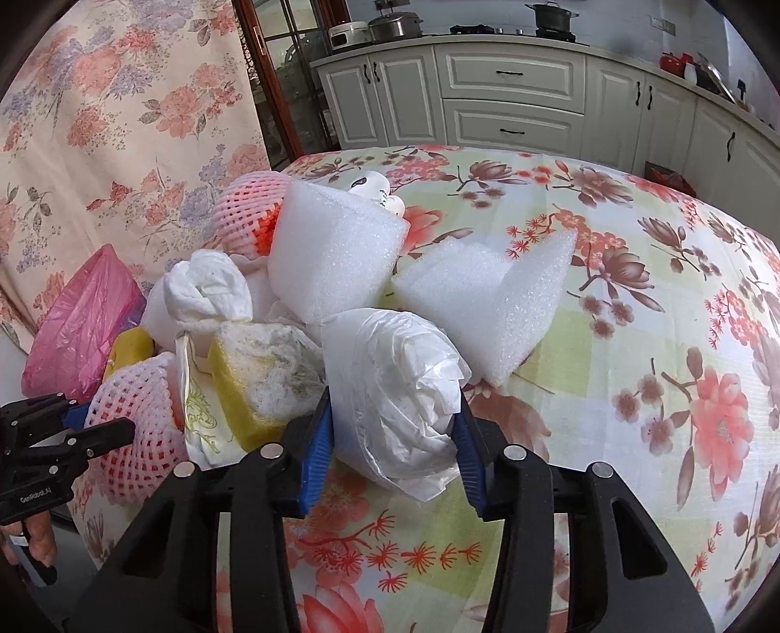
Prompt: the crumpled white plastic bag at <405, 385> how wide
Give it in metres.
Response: 0.048 metres

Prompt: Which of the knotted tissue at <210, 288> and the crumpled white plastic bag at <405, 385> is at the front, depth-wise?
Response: the crumpled white plastic bag

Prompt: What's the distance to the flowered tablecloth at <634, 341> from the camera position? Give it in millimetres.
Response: 138 millimetres

